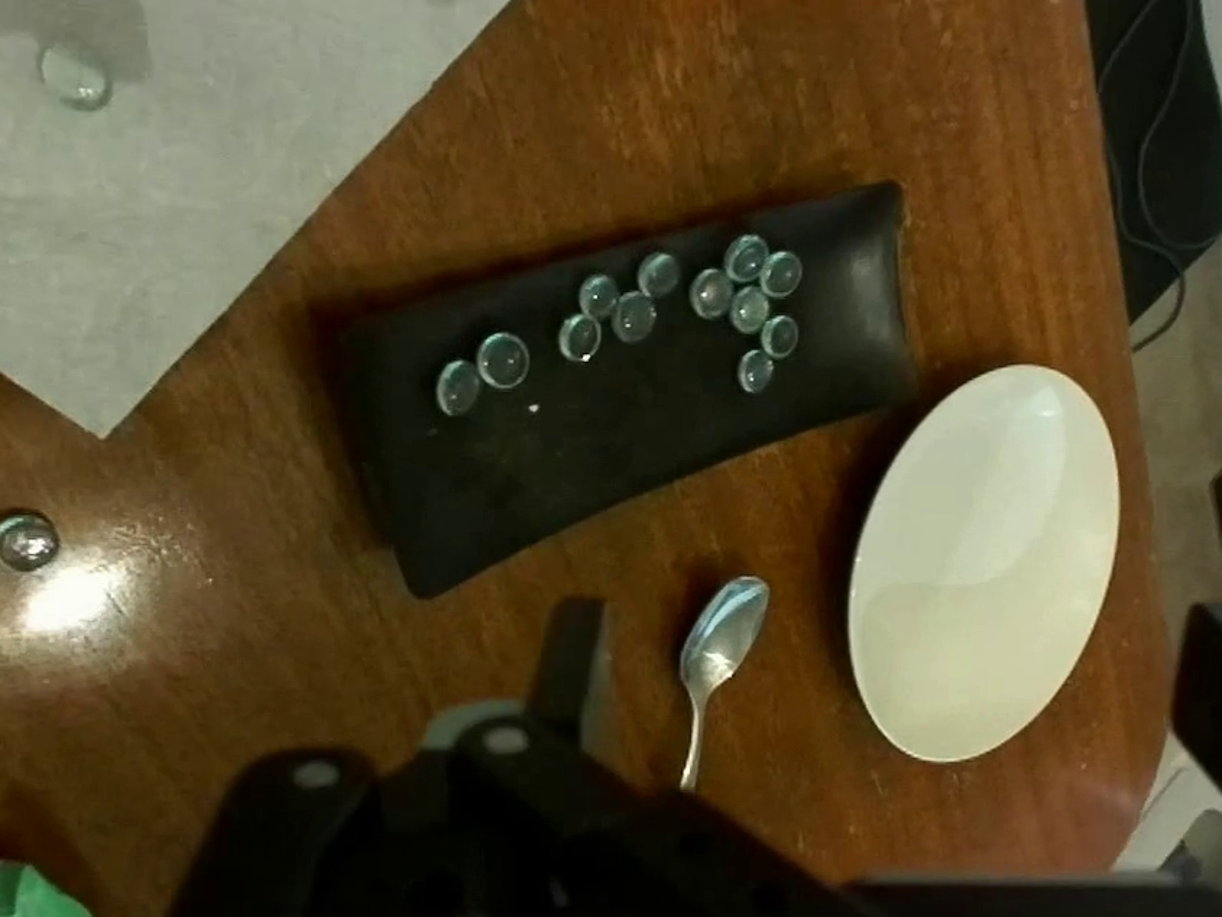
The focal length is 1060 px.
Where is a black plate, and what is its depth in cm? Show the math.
Position in the image: (622, 421)
Edge pixels: (598, 251), (681, 478)
Size in pixels = sqrt((681 - 598)^2 + (478 - 251)^2) = 242 px
Physical size ≈ 10.0 cm
Distance = focal length * physical size / size in pixels = 1060 * 10.0 / 242 = 43.8 cm
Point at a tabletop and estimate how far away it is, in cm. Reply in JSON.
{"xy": [246, 579], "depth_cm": 37.0}
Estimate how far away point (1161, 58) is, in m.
1.81
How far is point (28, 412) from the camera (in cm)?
32.1
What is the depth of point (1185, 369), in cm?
212.4
